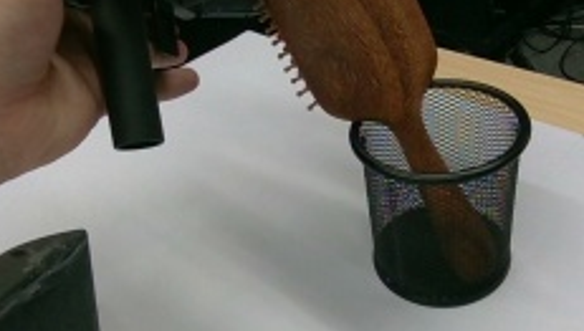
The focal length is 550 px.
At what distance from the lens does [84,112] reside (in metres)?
0.265

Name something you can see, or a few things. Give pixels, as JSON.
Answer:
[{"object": "black mesh cup", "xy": [441, 193]}]

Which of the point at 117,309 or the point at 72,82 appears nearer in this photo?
the point at 72,82

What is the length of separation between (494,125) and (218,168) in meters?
0.235

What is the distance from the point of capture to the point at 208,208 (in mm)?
418

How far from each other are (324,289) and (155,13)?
0.613 feet

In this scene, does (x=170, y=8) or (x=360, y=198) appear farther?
(x=360, y=198)

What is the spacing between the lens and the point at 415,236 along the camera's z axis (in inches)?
11.06

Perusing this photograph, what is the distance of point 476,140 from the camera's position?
1.010ft

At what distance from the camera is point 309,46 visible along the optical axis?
284 mm

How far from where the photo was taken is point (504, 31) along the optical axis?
1.691 m

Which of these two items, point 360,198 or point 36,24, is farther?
point 360,198

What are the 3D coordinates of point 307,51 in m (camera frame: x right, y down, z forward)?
(0.008, -0.057, 0.284)

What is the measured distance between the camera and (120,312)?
13.81 inches

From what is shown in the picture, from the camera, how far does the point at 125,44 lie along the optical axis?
0.266 metres

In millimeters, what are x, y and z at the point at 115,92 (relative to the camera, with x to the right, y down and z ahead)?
(-82, -34, 263)

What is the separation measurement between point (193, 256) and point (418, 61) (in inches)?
7.82

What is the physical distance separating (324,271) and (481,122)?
5.16 inches
